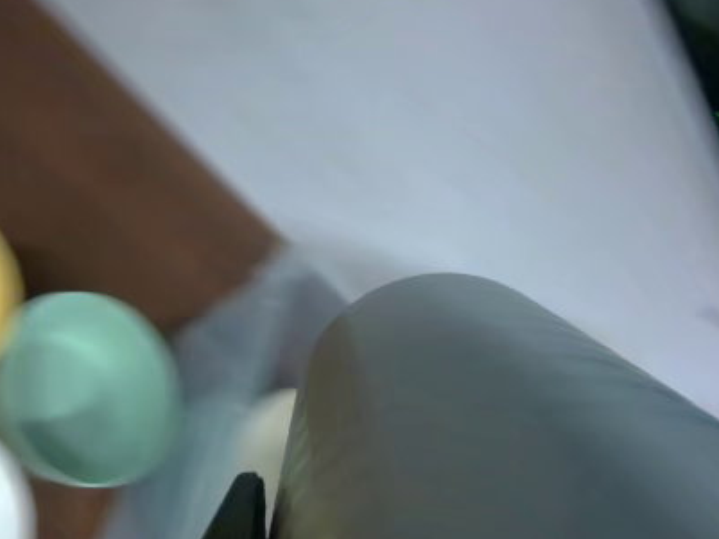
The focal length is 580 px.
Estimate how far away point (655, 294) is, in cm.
61.2
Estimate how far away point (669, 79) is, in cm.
46.4
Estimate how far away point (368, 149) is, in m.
0.556
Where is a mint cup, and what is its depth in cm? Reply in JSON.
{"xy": [83, 382], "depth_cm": 39.1}
